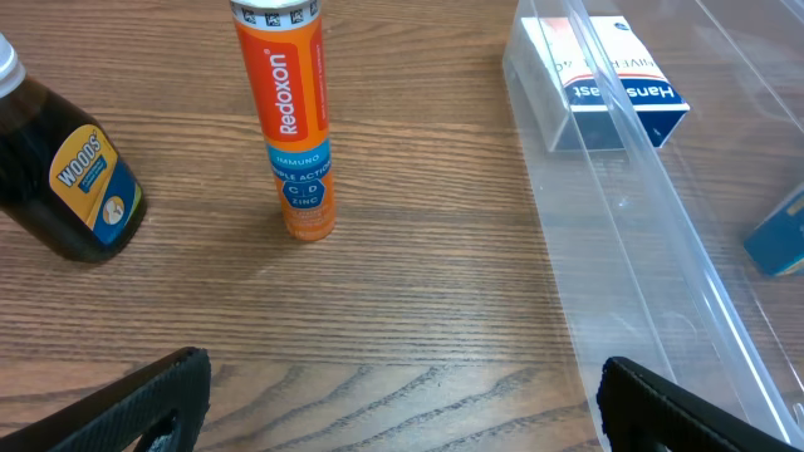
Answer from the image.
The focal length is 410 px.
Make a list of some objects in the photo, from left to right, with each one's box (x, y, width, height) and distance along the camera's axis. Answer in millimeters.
1. brown medicine bottle: [0, 34, 146, 228]; 165 mm
2. orange Redoxon tube: [231, 0, 104, 241]; 125 mm

